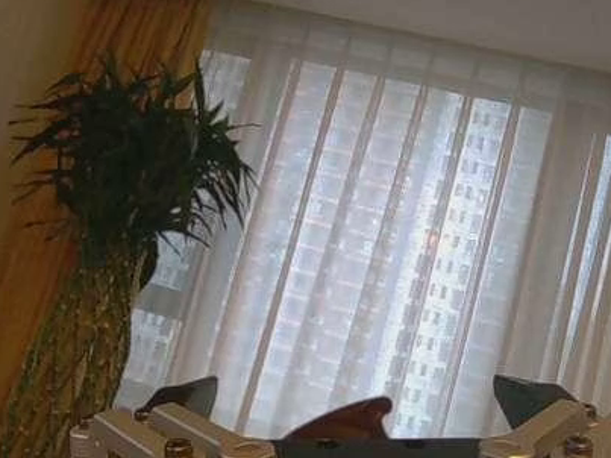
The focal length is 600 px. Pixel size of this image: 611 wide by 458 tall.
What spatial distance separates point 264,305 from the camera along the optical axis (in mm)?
2530

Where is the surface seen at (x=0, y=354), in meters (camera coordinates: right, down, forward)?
(-1.260, 0.520, 2.486)

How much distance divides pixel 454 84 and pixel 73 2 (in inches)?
65.44

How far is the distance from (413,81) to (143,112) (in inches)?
49.44

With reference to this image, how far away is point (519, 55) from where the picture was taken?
2549mm

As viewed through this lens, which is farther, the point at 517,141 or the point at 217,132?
the point at 517,141

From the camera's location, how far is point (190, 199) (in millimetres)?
1983

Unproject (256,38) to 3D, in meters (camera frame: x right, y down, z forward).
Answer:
(-0.219, -0.861, 2.749)

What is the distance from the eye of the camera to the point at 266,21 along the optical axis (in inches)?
108.27

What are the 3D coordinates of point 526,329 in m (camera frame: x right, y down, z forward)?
(0.892, 0.408, 2.361)

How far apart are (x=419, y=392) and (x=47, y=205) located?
1.72 metres

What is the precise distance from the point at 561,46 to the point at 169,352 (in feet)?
6.49

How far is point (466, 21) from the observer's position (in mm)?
2194

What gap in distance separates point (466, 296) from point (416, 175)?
549 millimetres

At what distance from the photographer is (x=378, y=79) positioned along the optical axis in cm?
262.4

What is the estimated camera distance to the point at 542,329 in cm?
235.4

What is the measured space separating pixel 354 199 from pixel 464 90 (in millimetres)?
669

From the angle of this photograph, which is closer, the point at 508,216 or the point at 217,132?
the point at 217,132

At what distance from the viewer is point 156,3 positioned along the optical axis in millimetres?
2656

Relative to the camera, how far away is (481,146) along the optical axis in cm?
251.1
